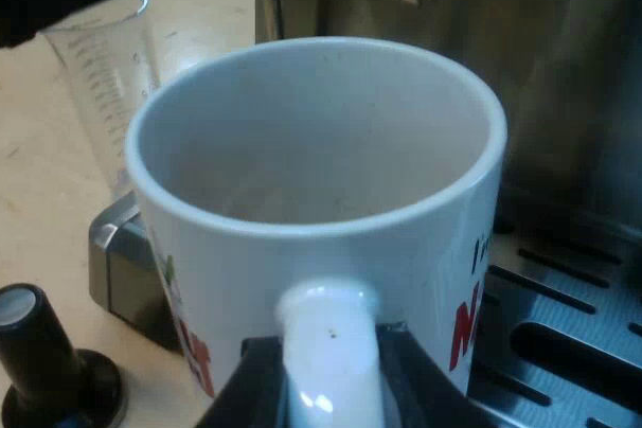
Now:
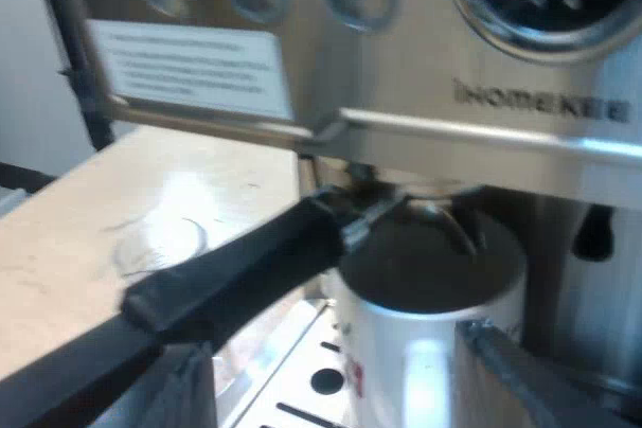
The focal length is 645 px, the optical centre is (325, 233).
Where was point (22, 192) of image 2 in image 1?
hidden
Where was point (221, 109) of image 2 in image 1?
out of view
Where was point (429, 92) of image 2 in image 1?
out of view
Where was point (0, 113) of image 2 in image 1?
out of view
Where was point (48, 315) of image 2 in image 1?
[2, 114]
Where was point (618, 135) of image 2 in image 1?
out of view
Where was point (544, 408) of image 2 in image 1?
on the gripper
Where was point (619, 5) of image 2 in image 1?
out of view
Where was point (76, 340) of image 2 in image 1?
out of view
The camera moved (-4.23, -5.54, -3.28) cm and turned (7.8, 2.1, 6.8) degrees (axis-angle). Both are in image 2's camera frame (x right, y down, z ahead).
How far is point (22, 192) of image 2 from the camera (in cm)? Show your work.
In image 1: hidden, so can't triangulate
Estimated depth ≈ 211.5 cm
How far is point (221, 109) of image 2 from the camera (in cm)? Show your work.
In image 1: out of view, so can't triangulate
Estimated depth ≈ 20.0 cm
